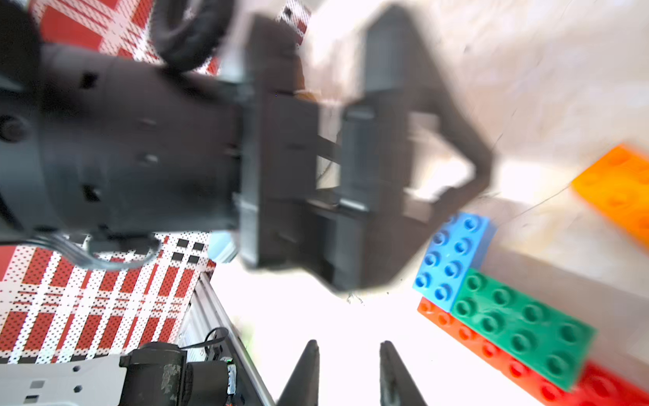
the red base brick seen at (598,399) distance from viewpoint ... 0.120 m
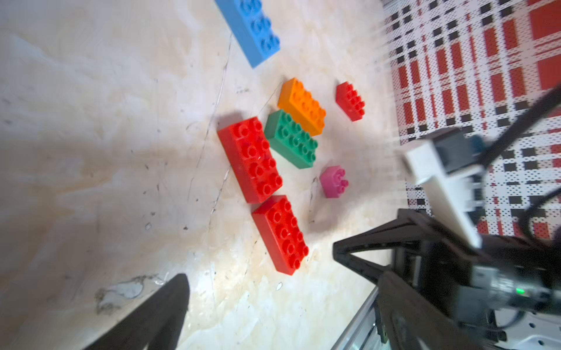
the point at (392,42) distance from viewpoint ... 0.663 m
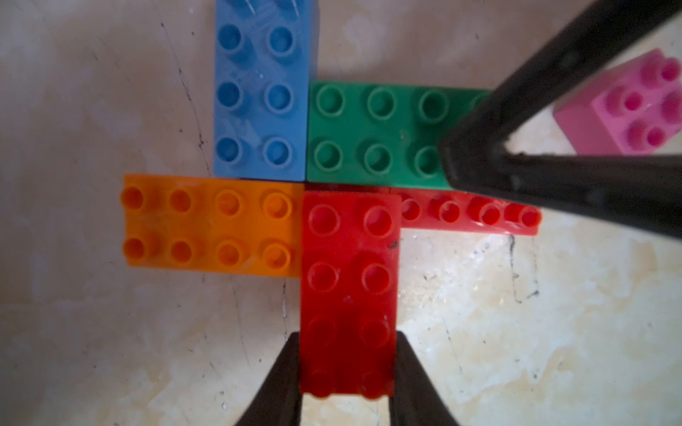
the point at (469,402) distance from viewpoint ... 0.129 m
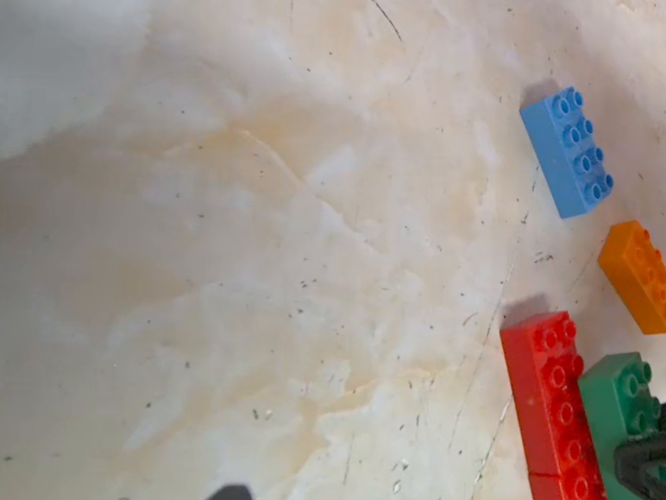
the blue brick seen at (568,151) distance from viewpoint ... 0.293 m
